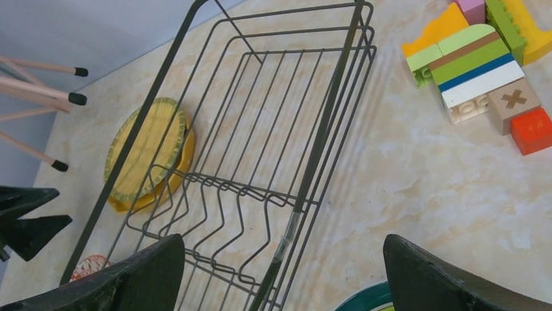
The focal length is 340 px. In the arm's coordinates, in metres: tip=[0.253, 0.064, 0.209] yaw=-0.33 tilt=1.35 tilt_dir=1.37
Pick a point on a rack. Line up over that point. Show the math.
Rack: at (272, 89)
Where the gripper would land: (399, 299)
Offset right in the picture: about -0.134 m
Offset up in the picture: about 0.292 m
Picture right, in the arm's axes = (cos(yaw), sin(yaw)) = (cos(-0.33), sin(-0.33)) = (0.946, -0.324)
Picture up, in the arm's axes = (-sin(yaw), cos(yaw)) = (0.324, 0.946)
Move = offset right * picture right + offset up * picture up = -0.134 * (0.946, -0.324) + 0.292 * (0.324, 0.946) = (-0.032, 0.320) m
Target = tip + move = (0.253, 0.064) + (-0.032, 0.320) = (0.221, 0.384) m
Distance to move = sqrt((-0.032)^2 + 0.320^2) = 0.322 m
Lined up before moving (within 0.02 m)? 0.322 >= 0.02, so no
